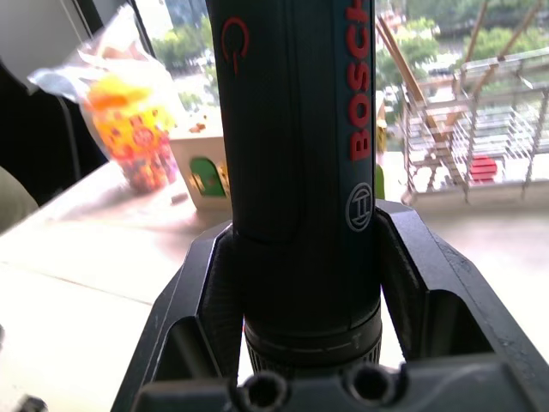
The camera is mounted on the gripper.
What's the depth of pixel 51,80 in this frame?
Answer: 57.5 centimetres.
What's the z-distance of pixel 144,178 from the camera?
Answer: 58.8 centimetres.
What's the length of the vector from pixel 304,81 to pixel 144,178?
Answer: 57.5 centimetres.
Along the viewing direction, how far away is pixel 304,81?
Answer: 6.2 centimetres.
